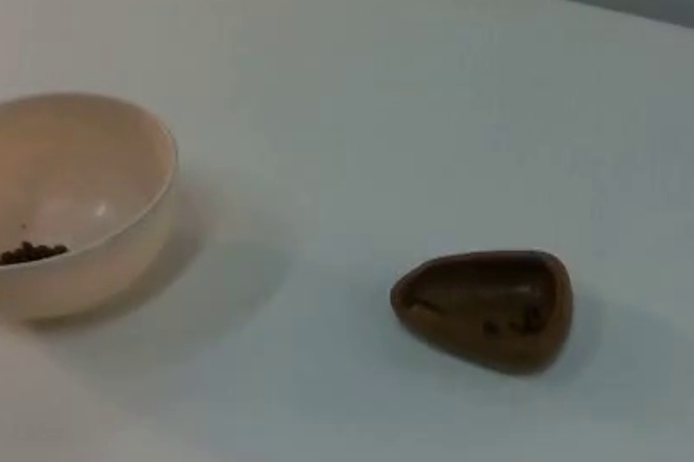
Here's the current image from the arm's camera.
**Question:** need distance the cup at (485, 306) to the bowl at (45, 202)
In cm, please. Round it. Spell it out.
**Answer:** twenty-seven centimetres

